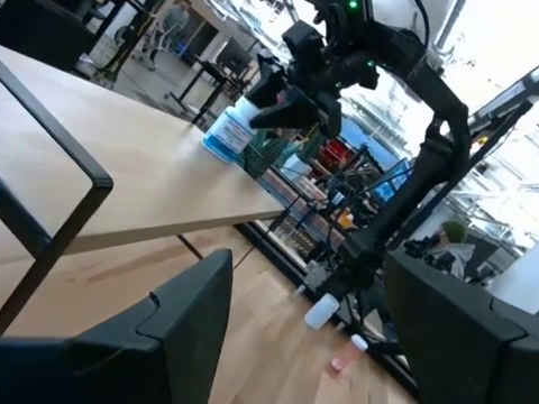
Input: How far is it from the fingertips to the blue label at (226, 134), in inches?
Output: 16.0 in
